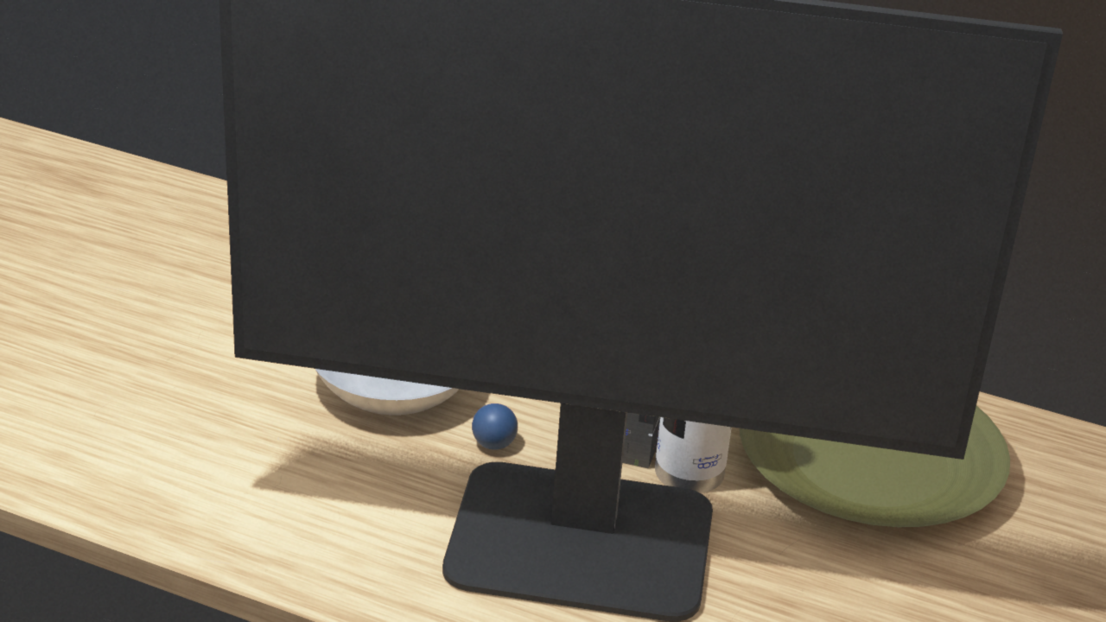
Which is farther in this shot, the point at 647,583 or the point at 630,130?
the point at 647,583

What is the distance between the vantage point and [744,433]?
1692mm

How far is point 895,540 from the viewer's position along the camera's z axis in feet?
5.293

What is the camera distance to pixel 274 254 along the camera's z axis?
4.812ft

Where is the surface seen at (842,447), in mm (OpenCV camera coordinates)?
(272, 128, 1716)

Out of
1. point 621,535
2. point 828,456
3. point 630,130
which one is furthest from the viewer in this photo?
point 828,456

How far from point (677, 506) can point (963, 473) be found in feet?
0.913

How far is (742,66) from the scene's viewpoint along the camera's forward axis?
131.6 cm

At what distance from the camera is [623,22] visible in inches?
51.65

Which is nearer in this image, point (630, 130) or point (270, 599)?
point (630, 130)

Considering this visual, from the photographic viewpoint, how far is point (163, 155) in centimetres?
345.3

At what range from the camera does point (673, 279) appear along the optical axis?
142.2cm

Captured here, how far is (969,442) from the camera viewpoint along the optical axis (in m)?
1.720

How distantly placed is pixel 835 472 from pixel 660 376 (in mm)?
289

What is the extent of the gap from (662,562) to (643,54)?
463 millimetres

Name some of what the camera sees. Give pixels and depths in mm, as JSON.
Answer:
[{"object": "ball", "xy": [494, 426], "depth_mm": 1660}]

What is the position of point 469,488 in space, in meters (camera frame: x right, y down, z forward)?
(-0.074, 0.158, 1.622)

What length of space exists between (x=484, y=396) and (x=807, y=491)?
32.6 centimetres
